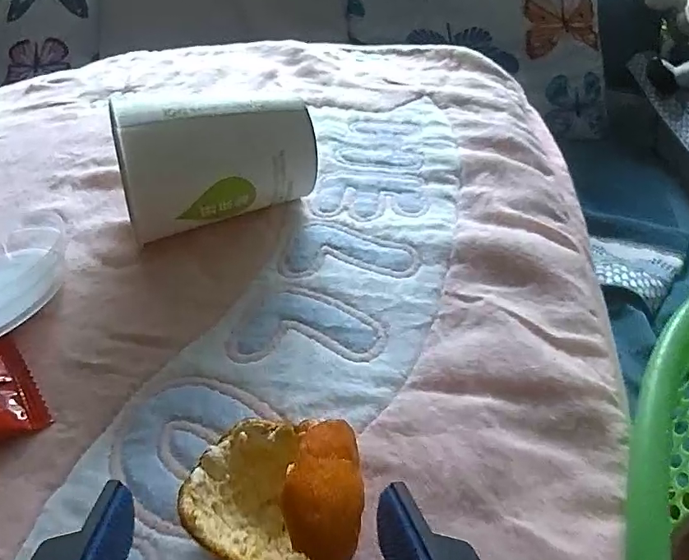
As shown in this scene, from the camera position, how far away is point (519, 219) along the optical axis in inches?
9.13

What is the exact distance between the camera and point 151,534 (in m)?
0.124

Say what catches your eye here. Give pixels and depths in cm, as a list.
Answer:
- orange peel (276, 499): 11.4 cm

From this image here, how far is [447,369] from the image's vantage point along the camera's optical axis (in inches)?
6.61

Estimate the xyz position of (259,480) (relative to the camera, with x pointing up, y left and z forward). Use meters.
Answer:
(-0.051, 0.021, 0.120)

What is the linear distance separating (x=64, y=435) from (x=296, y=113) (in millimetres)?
161

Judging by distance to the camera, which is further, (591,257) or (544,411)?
(591,257)

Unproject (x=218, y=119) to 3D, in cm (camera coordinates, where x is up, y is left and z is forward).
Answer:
(6.8, 5.0, 19.9)

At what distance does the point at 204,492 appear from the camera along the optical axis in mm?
115

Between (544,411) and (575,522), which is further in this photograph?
(544,411)

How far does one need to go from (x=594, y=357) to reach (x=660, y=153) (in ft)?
3.645

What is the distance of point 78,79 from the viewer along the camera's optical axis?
1.470 feet

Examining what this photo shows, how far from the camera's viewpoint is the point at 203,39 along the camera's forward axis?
0.996 meters

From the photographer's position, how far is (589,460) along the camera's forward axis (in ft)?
0.453

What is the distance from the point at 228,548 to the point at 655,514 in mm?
118

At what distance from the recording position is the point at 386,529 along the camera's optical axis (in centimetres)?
10.6

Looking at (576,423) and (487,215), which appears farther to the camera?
(487,215)

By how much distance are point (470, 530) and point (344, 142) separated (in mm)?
230
